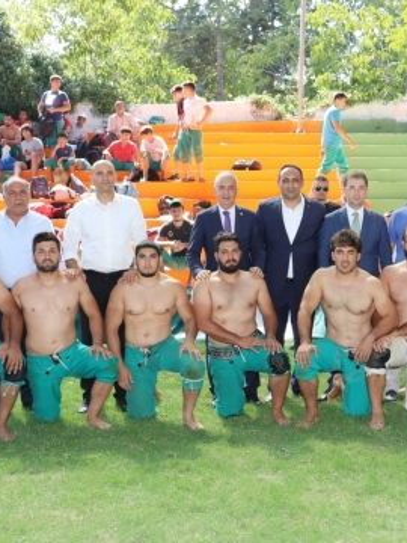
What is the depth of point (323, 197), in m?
8.67
